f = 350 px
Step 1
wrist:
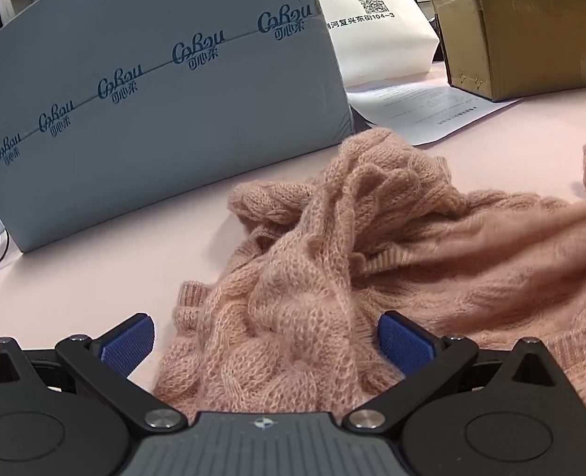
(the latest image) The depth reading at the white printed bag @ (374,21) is 49.6 centimeters.
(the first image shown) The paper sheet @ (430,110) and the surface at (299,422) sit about 42.0 centimeters from each other.
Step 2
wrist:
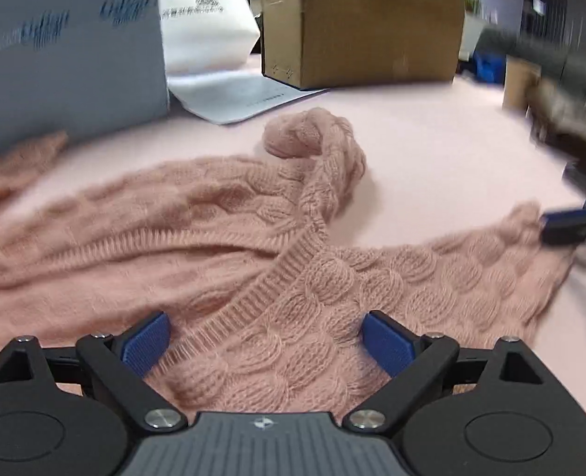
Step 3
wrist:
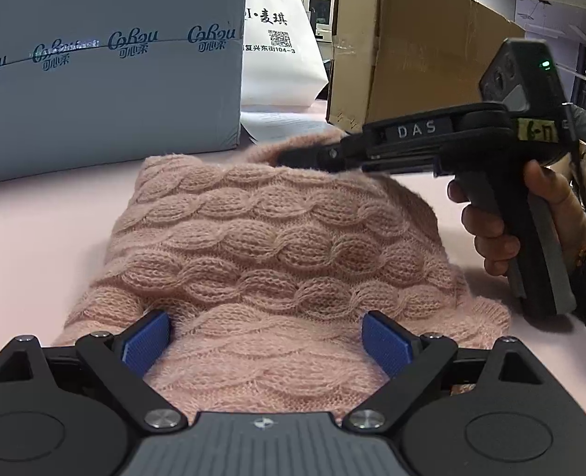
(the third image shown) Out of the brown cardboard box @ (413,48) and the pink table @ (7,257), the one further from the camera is the brown cardboard box.
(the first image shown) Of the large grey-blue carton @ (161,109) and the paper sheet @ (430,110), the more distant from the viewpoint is the paper sheet.
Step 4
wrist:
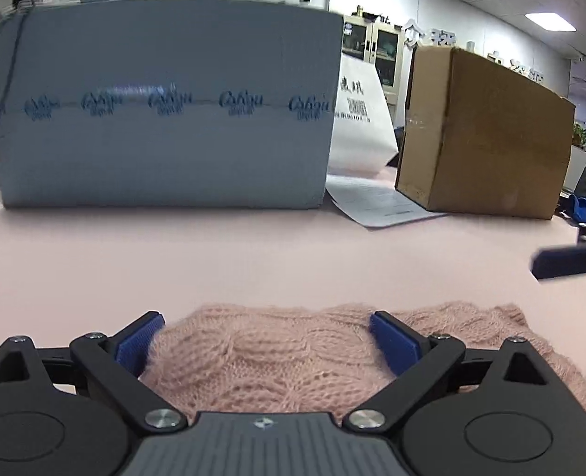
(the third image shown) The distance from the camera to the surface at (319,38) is 343.5 centimeters.
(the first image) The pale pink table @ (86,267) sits 29.7 centimeters from the camera.
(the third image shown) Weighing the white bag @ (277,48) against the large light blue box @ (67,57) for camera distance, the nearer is the large light blue box.
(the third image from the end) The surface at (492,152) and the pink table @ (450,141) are 5.6 centimeters apart.
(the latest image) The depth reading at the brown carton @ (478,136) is 52.5 centimeters.
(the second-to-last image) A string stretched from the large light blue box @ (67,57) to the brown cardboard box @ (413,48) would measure 46.7 centimeters.
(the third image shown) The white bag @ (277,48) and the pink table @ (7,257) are 58.8 centimeters apart.
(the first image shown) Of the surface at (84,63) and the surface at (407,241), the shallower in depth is the surface at (407,241).
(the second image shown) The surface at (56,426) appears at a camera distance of 4.8 centimeters.
